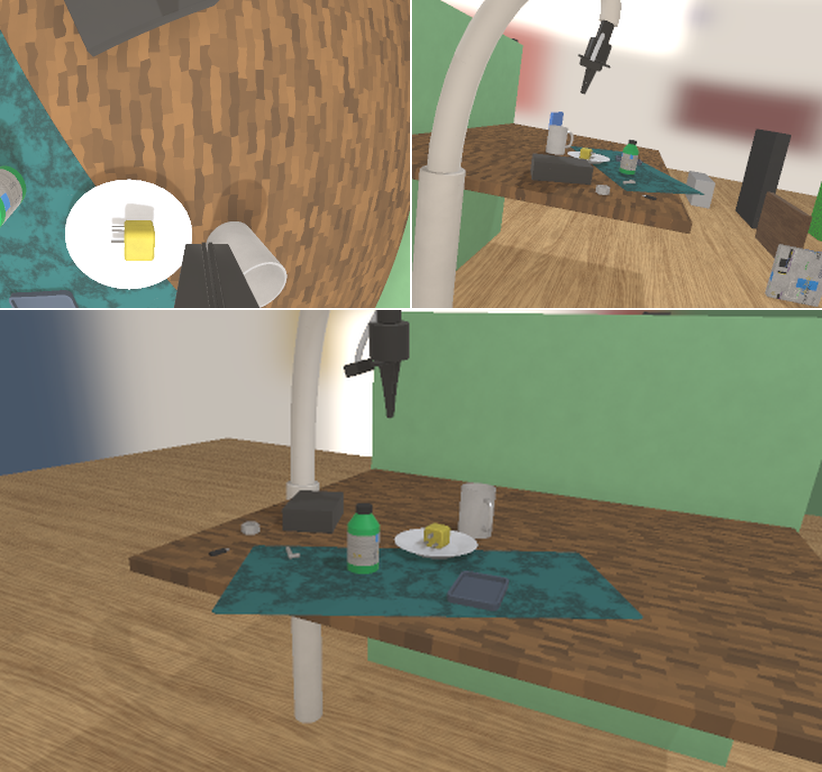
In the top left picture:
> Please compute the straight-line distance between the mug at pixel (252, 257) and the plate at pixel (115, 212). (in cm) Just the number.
17.8
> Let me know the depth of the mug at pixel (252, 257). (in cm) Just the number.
29.5
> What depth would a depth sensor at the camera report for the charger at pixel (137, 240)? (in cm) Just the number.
30.1
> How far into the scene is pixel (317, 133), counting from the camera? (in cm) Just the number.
39.1
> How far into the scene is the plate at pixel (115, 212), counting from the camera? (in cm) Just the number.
32.8
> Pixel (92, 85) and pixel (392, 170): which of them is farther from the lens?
pixel (392, 170)
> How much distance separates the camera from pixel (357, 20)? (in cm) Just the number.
37.2
